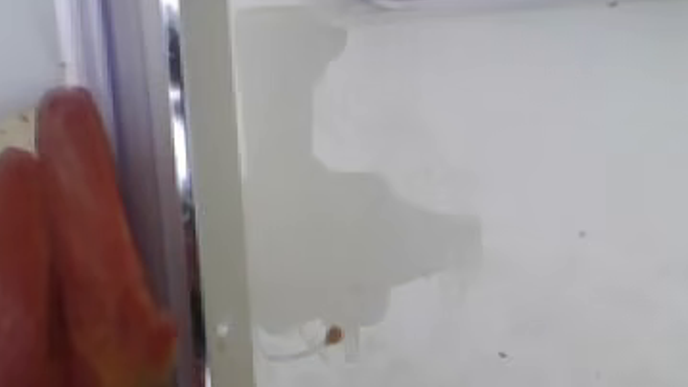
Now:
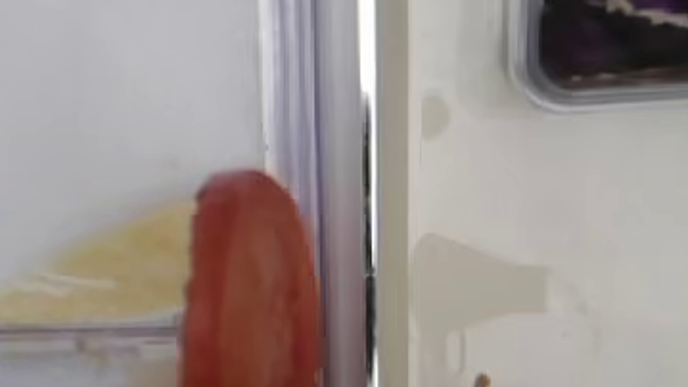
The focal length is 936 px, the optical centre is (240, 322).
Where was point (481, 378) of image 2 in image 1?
[333, 331]
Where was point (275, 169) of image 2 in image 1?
[75, 92]
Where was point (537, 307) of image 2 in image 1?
[390, 245]
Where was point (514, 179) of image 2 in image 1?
[357, 95]
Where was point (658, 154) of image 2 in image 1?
[517, 59]
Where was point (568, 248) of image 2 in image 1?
[421, 174]
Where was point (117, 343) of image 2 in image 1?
out of view
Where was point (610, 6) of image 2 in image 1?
out of view
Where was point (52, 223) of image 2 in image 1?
out of view
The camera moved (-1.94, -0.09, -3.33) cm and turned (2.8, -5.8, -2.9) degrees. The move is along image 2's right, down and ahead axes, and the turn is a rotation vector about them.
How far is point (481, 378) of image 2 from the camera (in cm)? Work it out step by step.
Same point in image 1: (333, 331)
Lens distortion: small
Without the rotation = (333, 331) rotated by (-2.8, 5.8, 2.9) degrees = (428, 385)
Shift in x = 428 - 481 = -53 px
Pixels from centre = 428 - 240 = 188 px
Depth = (focal length * move right - pixels from centre * move ahead) / shift = (936 * (-1.94) - 188 * (-3.33)) / (-53) = (-1815.84 - (-626.04)) / (-53) = -1189.8 / (-53) = 22.4 cm
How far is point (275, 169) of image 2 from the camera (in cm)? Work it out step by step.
Same point in image 1: (75, 92)
Lens distortion: small
Without the rotation = (75, 92) rotated by (-2.8, 5.8, 2.9) degrees = (183, 137)
Shift in x = 183 - 275 = -92 px
Pixels from centre = 183 - 240 = -57 px
Depth = (focal length * move right - pixels from centre * move ahead) / shift = (936 * (-1.94) - (-57) * (-3.33)) / (-92) = (-1815.84 - 189.81) / (-92) = -2005.65 / (-92) = 21.8 cm
